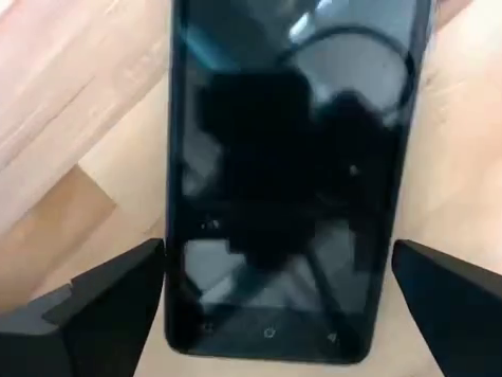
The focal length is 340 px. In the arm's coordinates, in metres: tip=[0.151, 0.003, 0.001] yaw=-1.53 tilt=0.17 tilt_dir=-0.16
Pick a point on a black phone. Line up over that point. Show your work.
Black phone: at (290, 169)
Spot straight below the gripper: (282, 253)
Offset right in the picture: about 0.002 m
Offset up in the picture: about 0.027 m
Picture right, in the arm's axes = (cos(yaw), sin(yaw)) = (cos(-1.53), sin(-1.53)) = (0.041, -0.999)
Picture up, in the arm's axes = (-sin(yaw), cos(yaw)) = (0.999, 0.041)
Move = offset right * picture right + offset up * picture up = 0.002 * (0.041, -0.999) + 0.027 * (0.999, 0.041) = (0.027, -0.001) m
Target = tip + move = (0.151, 0.003) + (0.027, -0.001) = (0.178, 0.002) m
Length of the move = sqrt(0.027^2 + (-0.001)^2) = 0.027 m
Lined up to begin with (within 0.02 m)? 0.027 >= 0.02, so no
